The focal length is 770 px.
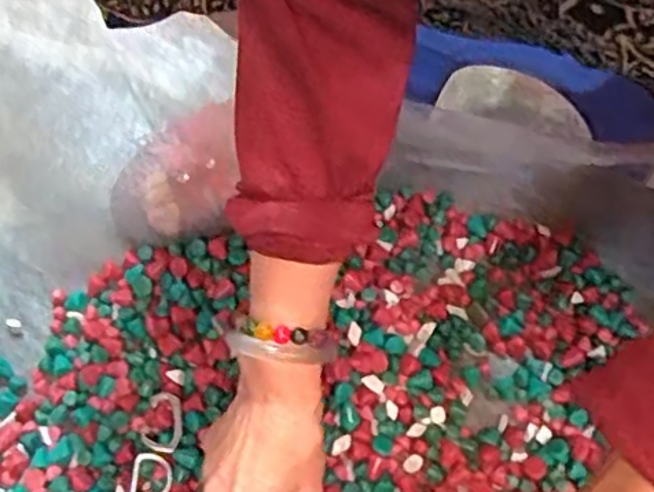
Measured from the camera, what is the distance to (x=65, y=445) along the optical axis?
522mm

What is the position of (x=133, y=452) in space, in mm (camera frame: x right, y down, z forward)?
(-130, 139, 523)

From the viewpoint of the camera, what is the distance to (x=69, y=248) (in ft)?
1.854

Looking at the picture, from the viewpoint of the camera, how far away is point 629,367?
1.207 ft

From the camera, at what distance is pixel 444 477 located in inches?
20.21

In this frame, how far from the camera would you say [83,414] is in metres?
0.529

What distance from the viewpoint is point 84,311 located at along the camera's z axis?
554 mm

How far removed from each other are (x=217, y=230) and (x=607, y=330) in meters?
0.285

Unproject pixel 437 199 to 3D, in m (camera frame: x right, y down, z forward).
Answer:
(0.084, -0.036, 0.590)

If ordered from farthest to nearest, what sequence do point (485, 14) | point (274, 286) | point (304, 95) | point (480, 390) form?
point (480, 390) > point (485, 14) > point (274, 286) > point (304, 95)

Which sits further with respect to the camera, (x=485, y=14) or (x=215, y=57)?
(x=215, y=57)

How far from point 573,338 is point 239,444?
25.3 cm

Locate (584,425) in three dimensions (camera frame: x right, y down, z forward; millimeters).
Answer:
(170, 118, 526)

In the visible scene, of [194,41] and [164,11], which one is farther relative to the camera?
[194,41]

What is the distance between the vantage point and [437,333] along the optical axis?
556 mm

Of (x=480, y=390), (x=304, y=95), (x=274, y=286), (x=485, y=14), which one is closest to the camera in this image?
(x=304, y=95)

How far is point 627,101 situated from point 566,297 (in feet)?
0.766

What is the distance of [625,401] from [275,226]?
0.183m

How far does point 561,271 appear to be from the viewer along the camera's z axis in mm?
576

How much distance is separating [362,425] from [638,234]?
10.12 inches

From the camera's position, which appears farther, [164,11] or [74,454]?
[74,454]

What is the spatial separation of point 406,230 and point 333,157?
0.216 metres

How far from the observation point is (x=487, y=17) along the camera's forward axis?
0.500 m
